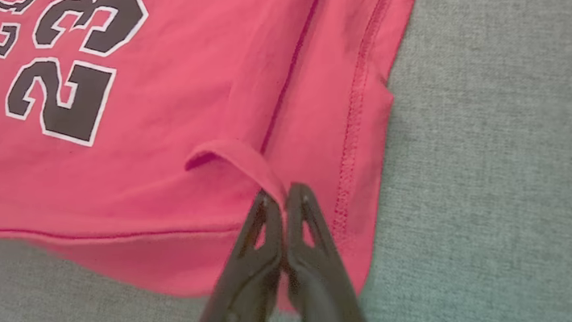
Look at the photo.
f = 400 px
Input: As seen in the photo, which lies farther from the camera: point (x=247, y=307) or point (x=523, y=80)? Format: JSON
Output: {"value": "point (x=523, y=80)"}
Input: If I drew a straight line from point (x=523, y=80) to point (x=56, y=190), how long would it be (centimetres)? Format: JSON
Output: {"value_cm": 22.1}
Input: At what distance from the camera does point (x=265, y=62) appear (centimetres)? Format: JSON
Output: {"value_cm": 17.5}
